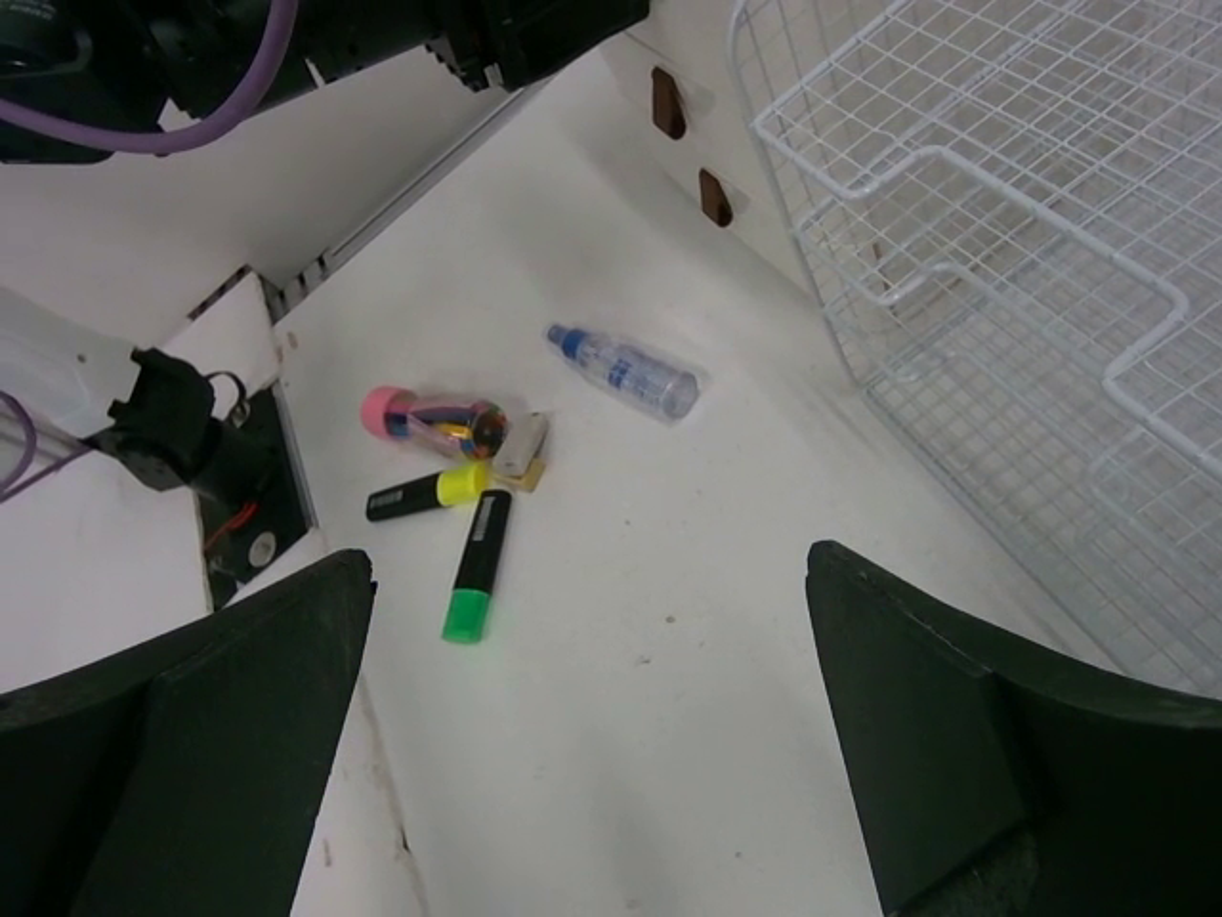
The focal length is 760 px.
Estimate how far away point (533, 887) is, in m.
0.397
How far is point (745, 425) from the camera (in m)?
0.461
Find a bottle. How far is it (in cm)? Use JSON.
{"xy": [613, 363], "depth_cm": 51.1}
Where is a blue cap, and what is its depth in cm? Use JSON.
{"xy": [566, 339], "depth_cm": 53.0}
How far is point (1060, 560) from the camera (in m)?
0.350
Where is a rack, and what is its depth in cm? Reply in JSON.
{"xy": [982, 239], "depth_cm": 42.2}
